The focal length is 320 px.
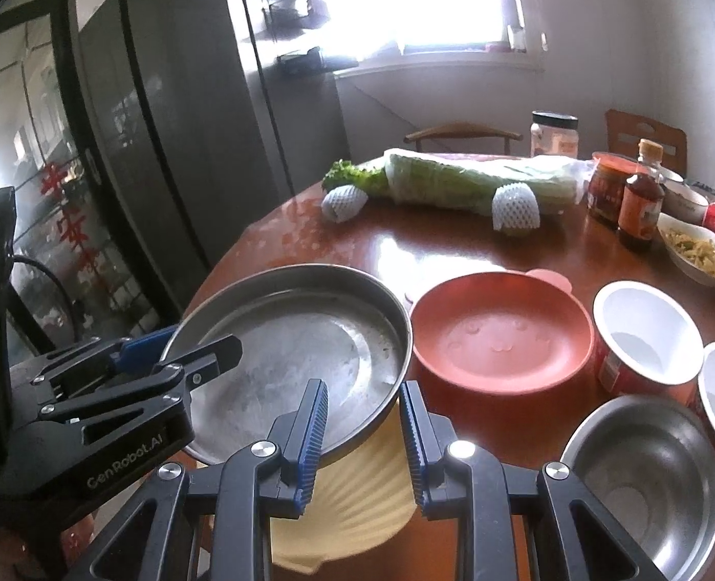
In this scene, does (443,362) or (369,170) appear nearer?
(443,362)

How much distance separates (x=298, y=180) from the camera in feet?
3.35

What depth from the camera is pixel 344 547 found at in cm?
13.6

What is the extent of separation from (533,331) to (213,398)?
24.8 centimetres

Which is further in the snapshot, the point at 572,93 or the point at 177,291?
the point at 177,291

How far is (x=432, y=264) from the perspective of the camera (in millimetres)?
350

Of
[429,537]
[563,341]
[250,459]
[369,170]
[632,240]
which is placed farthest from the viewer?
[369,170]

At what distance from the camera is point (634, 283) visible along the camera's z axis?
0.634 feet

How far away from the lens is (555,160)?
359 millimetres

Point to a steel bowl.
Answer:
(648, 474)

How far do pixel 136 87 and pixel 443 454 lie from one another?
1344 mm

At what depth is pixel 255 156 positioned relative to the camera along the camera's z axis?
854mm

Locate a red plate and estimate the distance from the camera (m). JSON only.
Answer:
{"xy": [500, 341], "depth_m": 0.242}

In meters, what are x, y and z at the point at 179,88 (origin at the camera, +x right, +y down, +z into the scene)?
(-0.578, -0.662, 0.747)

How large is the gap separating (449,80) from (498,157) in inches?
28.77

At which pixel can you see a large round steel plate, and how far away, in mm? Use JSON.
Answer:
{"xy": [295, 346], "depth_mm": 168}

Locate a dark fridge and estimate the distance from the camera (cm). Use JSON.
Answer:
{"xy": [167, 136], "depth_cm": 88.1}

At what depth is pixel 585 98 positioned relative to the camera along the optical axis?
0.90 m

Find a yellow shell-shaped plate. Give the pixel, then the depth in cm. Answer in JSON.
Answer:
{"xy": [346, 510], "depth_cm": 15.7}

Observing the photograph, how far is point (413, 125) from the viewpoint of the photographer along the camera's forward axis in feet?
4.12

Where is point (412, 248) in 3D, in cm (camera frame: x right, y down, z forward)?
(6.7, -5.2, 38.0)

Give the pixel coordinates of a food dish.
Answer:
(699, 254)

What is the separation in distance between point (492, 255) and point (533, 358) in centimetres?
15.6
